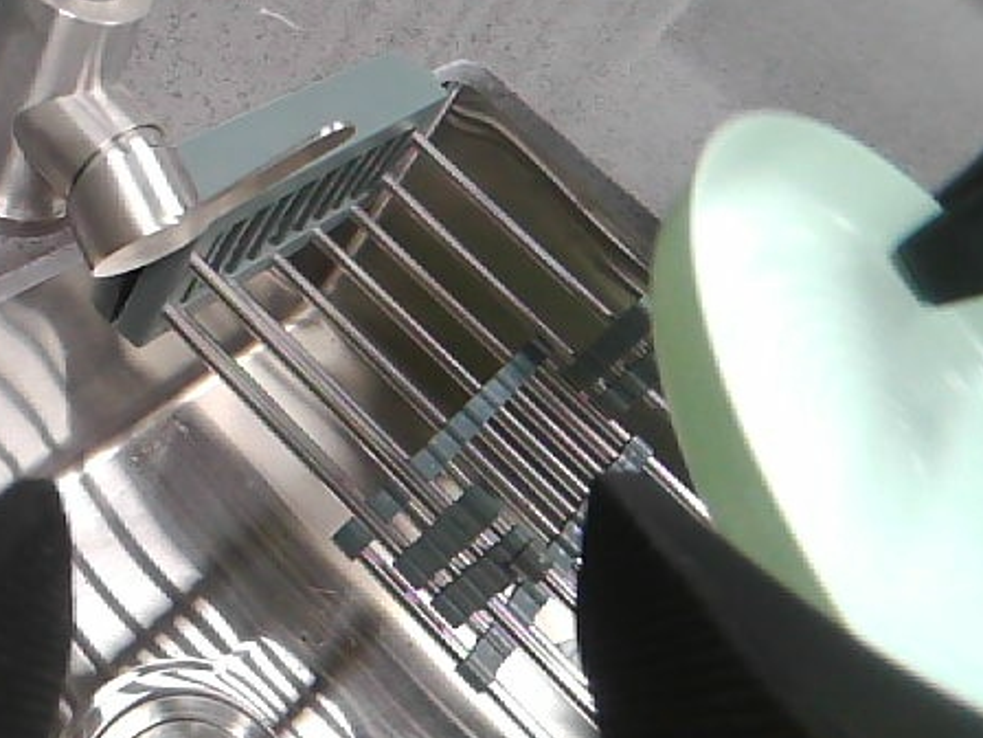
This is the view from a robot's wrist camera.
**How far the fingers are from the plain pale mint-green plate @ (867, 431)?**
About 23.6 centimeters.

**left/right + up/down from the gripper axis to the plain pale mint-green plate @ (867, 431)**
15.1 centimeters to the right and 8.0 centimeters down.

